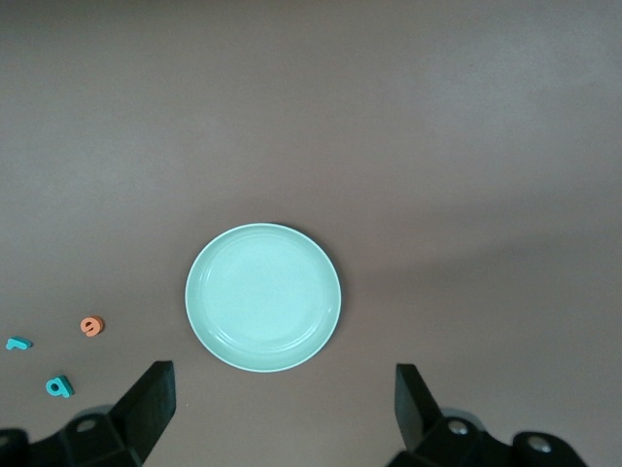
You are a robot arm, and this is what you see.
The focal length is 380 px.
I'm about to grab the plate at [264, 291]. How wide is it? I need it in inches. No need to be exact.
8 inches

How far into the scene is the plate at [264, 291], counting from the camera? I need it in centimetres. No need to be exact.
50 centimetres

